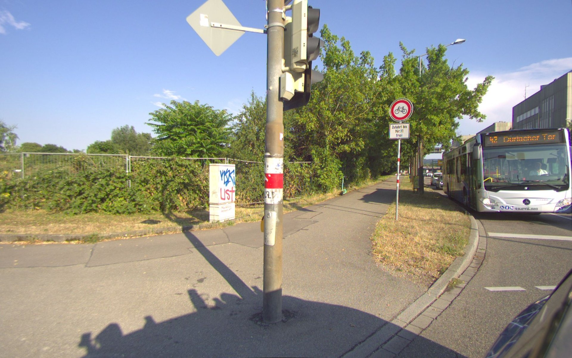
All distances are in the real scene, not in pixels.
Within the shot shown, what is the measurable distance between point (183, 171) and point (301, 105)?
8.15 meters

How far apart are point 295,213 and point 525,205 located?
24.0 feet

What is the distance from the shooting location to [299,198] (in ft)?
49.5

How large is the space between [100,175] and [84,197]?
4.54 feet

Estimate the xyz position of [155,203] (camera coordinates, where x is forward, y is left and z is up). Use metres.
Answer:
(10.17, 4.38, -0.91)

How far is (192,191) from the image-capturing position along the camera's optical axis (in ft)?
36.2

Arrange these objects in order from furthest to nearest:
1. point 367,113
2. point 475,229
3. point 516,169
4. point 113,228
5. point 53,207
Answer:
point 367,113
point 516,169
point 53,207
point 475,229
point 113,228

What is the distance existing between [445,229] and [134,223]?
786 centimetres

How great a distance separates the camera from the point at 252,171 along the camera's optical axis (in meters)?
13.1

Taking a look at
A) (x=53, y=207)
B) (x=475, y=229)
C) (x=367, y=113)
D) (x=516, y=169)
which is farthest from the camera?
(x=367, y=113)

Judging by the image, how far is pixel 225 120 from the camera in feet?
43.0

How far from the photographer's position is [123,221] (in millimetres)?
8017

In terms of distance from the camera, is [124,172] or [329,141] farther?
[329,141]

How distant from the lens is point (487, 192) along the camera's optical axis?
32.3 feet

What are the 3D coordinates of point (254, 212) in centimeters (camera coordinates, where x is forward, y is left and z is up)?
(891, 83, -108)

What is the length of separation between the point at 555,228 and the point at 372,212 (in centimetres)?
485

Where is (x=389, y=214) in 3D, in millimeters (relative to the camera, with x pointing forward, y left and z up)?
(9845, -3576, -1236)

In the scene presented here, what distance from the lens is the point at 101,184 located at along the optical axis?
33.7ft

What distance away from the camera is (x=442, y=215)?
951 cm

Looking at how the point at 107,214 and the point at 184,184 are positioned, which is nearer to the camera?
the point at 107,214

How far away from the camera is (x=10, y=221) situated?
25.5 ft

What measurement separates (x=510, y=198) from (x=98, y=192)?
13.4 m

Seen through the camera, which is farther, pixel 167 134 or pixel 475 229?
pixel 167 134
